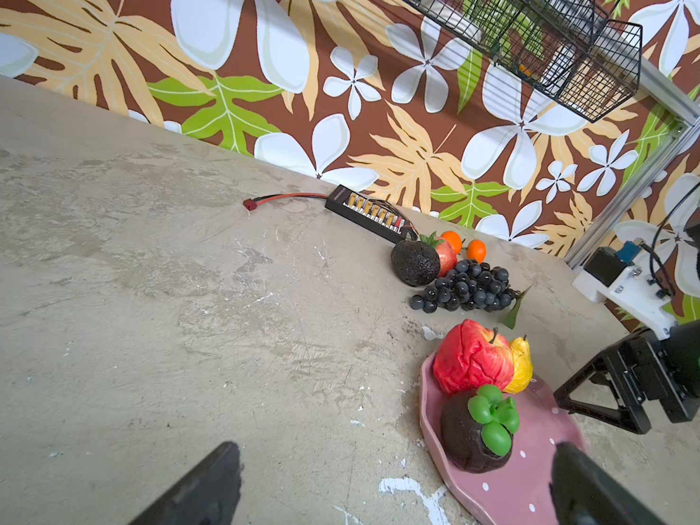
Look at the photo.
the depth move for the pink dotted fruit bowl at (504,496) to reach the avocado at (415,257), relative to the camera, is farther
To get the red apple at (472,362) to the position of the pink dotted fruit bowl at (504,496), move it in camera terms 22 mm right, 101 mm down and 20 mm back.
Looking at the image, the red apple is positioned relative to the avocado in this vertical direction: down.
